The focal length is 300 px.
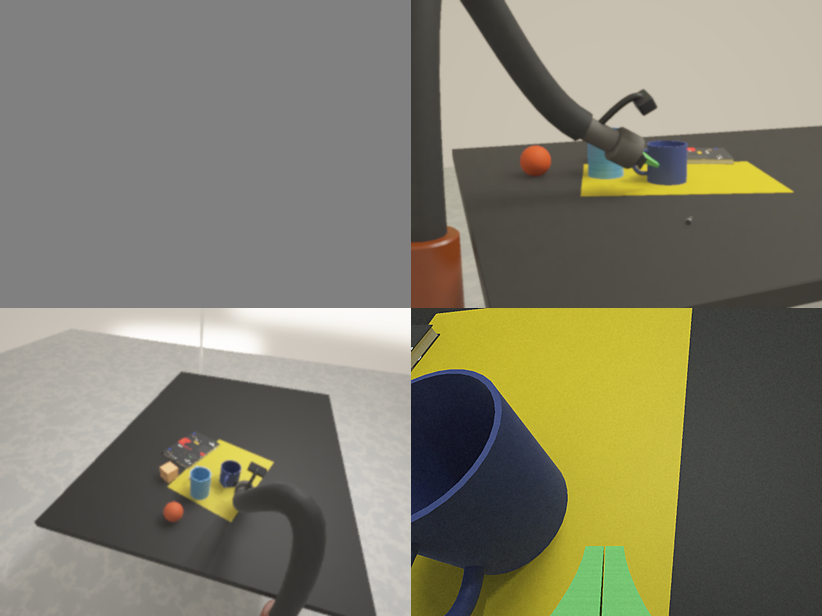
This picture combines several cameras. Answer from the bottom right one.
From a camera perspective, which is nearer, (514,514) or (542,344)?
(514,514)

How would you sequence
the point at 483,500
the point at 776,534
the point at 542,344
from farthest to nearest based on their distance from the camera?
the point at 542,344 → the point at 776,534 → the point at 483,500

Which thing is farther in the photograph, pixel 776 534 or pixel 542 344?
pixel 542 344

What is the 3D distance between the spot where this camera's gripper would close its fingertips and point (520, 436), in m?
0.065

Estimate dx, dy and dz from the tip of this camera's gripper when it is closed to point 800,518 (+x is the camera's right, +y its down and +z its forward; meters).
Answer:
(0.099, -0.004, 0.040)

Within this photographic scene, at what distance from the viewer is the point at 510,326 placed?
0.301m

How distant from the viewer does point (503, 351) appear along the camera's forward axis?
0.924 feet

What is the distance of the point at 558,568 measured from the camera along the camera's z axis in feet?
0.542

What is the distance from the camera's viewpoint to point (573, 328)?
27.7cm

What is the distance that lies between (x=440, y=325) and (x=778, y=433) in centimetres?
35.8

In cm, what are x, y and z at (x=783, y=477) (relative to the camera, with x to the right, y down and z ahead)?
(9.2, 0.8, 16.6)

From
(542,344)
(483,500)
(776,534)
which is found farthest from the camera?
(542,344)

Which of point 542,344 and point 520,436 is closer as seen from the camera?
point 520,436

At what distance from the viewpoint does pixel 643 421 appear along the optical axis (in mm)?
205

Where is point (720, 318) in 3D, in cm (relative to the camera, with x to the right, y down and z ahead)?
(8.4, -11.7, 24.2)

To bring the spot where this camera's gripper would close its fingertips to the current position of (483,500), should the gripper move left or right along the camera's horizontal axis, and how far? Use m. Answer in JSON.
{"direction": "left", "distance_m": 0.048}

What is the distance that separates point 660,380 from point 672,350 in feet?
0.109

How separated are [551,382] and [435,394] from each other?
0.336 feet

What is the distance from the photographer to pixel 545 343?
0.899 feet

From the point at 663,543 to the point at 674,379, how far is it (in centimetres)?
12.1

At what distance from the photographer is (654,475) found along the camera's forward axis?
182 mm

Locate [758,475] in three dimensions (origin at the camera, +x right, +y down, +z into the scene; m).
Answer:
(0.080, 0.007, 0.169)

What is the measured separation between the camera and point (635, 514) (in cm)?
17.2

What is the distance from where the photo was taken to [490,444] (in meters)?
0.115

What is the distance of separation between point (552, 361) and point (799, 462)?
0.203m

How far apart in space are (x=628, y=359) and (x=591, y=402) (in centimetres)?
4.9
